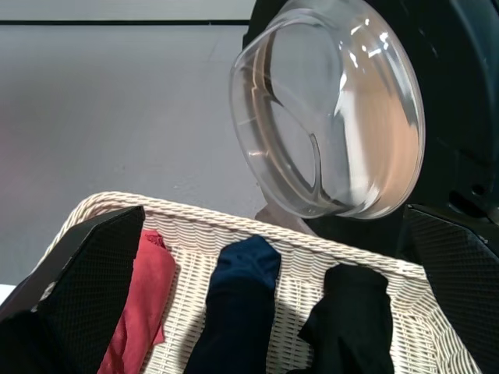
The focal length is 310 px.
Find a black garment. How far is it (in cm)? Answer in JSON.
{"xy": [347, 329], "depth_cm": 29.7}
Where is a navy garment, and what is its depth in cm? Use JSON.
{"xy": [231, 346], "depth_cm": 28.3}
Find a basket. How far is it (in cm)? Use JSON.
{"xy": [426, 346], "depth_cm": 34.6}
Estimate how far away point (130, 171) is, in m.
1.01
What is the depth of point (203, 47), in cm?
165.3
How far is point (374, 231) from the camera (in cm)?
40.3
